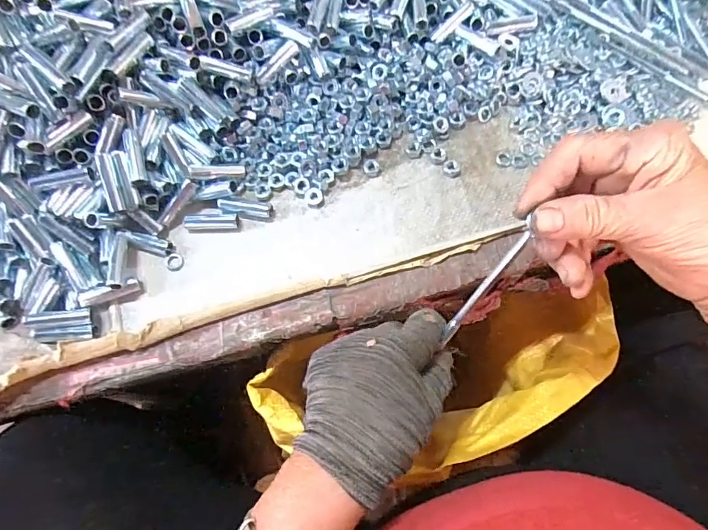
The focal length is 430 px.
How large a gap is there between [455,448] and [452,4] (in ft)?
1.222

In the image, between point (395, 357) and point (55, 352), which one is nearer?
point (395, 357)

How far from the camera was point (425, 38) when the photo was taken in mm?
373

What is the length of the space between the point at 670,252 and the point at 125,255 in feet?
1.161

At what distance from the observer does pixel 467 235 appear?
0.346 meters

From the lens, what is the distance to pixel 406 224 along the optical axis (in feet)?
1.136

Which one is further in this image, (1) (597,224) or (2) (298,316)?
(2) (298,316)

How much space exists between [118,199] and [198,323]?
111 millimetres

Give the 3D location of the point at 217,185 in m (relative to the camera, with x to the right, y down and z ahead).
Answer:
(-0.112, -0.065, 0.353)

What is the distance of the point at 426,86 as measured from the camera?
0.368 meters

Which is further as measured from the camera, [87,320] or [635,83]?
[635,83]

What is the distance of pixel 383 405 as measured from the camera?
0.252 m

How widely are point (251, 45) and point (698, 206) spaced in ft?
1.049

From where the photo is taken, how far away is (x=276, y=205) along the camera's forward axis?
14.03 inches

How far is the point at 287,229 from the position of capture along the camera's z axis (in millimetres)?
354

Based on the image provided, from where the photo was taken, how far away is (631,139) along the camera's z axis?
226mm

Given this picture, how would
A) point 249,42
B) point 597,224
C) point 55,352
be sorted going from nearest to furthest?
1. point 597,224
2. point 55,352
3. point 249,42

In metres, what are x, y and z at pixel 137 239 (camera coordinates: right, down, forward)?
(-0.170, -0.020, 0.339)

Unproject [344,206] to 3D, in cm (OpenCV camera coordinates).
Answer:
(-0.8, -4.8, 35.4)

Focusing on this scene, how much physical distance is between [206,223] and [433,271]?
18.4 cm

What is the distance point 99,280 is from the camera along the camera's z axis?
32.4 centimetres

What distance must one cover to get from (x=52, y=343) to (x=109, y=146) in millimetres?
151

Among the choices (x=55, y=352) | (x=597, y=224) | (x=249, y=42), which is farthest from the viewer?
(x=249, y=42)
